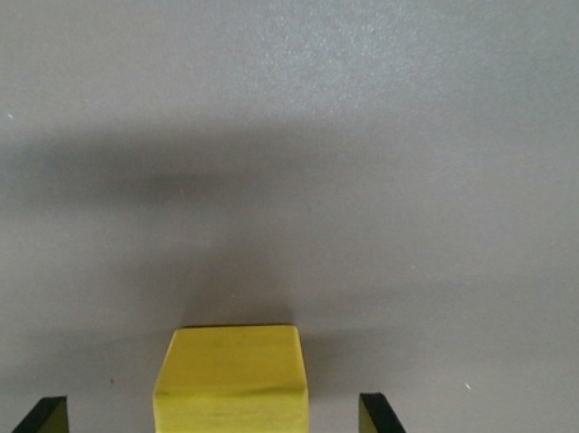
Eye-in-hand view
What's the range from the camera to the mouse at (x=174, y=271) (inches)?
I'd need a view that shows the mouse, and this one doesn't.

how far away is the point at (x=450, y=99) from the camera in this shot
(Unit: inches)
around 7.4 in

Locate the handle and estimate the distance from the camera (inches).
I can't answer that: there isn't a handle in the photo.

Find the table and give the pixel.
(x=244, y=69)

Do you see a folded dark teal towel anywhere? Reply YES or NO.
NO

